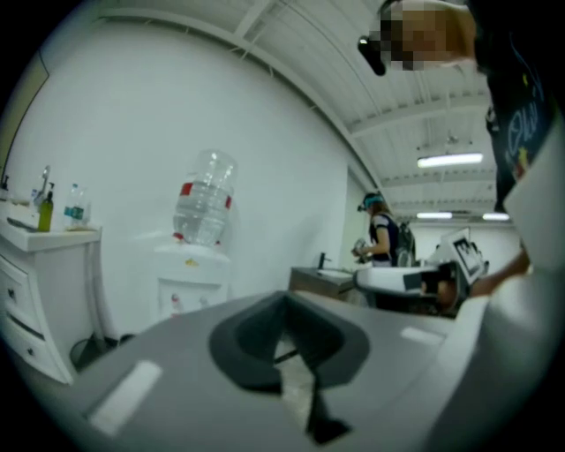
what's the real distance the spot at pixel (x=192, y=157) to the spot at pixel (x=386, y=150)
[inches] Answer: About 130.7 inches apart.
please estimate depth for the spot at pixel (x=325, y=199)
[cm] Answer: Estimated at 153.8 centimetres.
